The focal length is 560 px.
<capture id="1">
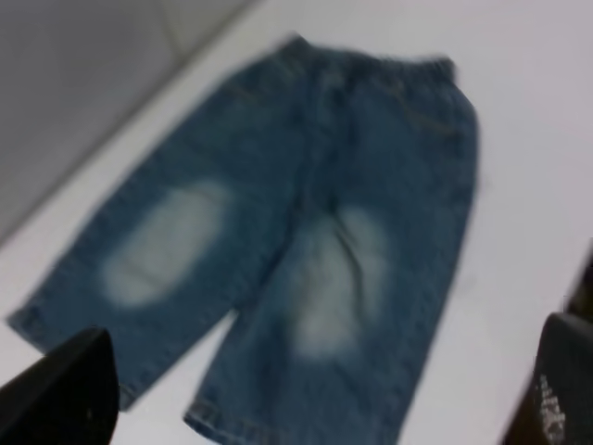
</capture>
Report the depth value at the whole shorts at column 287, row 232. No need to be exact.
51 centimetres
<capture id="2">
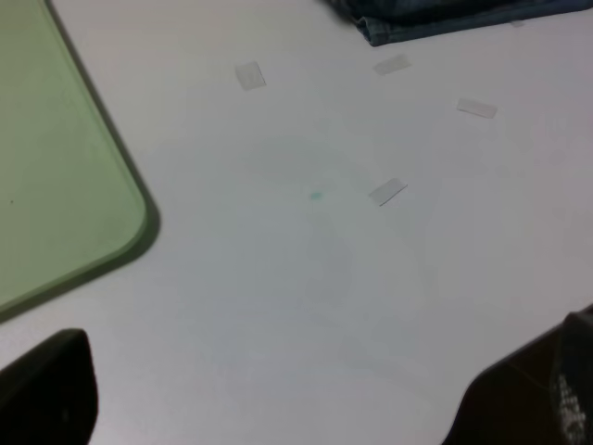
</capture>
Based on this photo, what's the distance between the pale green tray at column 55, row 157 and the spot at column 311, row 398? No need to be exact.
24 centimetres
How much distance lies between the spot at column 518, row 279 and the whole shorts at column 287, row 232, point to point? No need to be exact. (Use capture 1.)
20 centimetres
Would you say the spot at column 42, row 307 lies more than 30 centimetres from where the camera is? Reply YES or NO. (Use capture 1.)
YES
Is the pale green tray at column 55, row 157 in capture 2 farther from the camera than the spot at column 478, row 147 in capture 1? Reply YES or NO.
NO
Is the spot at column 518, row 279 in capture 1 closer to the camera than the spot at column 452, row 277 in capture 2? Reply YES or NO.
NO
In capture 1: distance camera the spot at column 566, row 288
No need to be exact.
46 centimetres
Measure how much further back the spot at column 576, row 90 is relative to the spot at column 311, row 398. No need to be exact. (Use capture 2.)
13 centimetres
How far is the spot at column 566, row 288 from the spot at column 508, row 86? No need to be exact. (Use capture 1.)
21 centimetres
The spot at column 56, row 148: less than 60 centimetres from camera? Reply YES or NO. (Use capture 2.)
YES
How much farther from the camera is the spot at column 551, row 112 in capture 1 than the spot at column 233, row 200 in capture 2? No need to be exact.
16 centimetres
